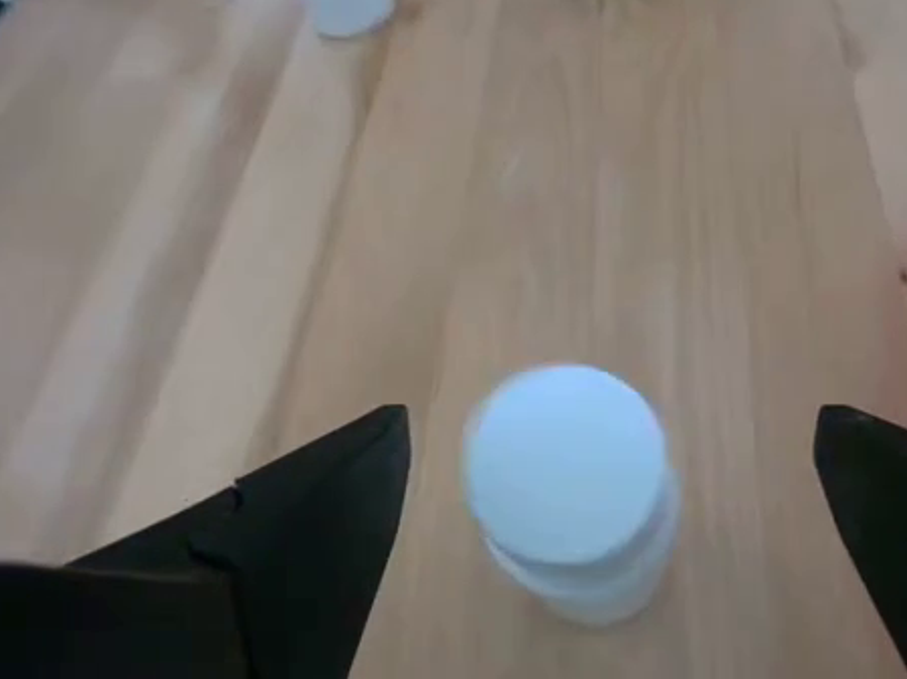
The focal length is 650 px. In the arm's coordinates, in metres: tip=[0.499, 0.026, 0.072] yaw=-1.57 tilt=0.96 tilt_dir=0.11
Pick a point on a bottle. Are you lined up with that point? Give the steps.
Bottle: pixel (568, 481)
Where the gripper would land if it went straight down: (611, 441)
Gap right in the image ≈ -0.007 m
Gap up in the image ≈ -0.006 m
Image right, in the arm's axes = (cos(yaw), sin(yaw)) = (cos(-1.57), sin(-1.57)) = (0.001, -1.000)
Image up, in the arm's axes = (-sin(yaw), cos(yaw)) = (1.000, 0.001)
Move = gap right × image right + gap up × image up = -0.007 × (0.001, -1.000) + (-0.006) × (1.000, 0.001) = (-0.006, 0.007) m
Target = tip + move = (0.499, 0.026) + (-0.006, 0.007) = (0.493, 0.033) m
Distance to move = √((-0.006)² + 0.007²) = 0.009 m
Lined up (within 0.02 m)? 0.009 < 0.02, so yes
